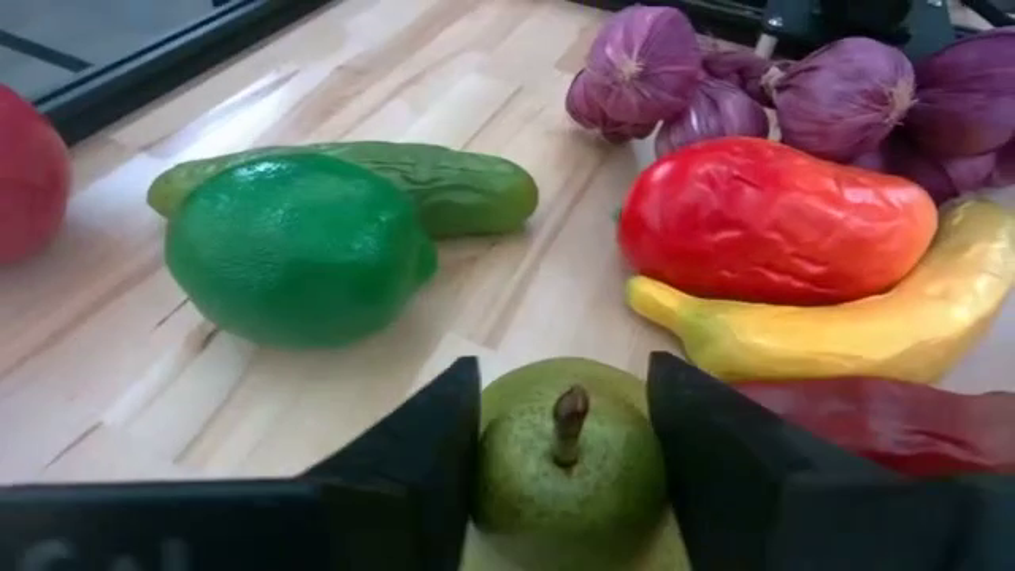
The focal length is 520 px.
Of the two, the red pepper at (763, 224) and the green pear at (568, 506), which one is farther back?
red pepper
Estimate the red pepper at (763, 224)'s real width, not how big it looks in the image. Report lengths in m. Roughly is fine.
0.06
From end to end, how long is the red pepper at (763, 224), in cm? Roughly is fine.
11
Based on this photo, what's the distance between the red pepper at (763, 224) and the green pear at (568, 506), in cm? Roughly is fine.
14
